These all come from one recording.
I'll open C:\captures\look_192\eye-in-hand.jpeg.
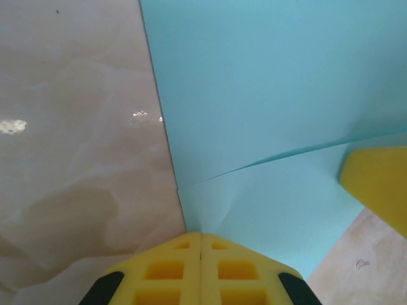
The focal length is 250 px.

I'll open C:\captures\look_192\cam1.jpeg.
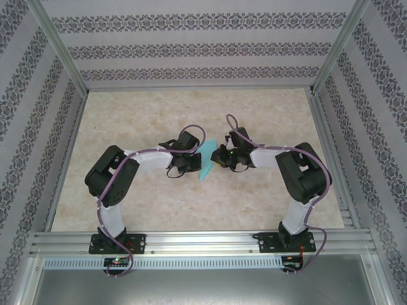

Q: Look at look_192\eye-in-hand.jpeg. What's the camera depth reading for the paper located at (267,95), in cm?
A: I'd estimate 9.4 cm.
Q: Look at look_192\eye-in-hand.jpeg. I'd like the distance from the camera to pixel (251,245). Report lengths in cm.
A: I'd say 10.6 cm.
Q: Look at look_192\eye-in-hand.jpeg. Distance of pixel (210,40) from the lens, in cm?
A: The camera is 8.1 cm from pixel (210,40).
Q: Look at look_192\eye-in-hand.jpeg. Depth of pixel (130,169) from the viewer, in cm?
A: Pixel (130,169) sits about 7.9 cm away.
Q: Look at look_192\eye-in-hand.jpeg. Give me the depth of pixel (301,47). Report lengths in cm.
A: About 9.7 cm.
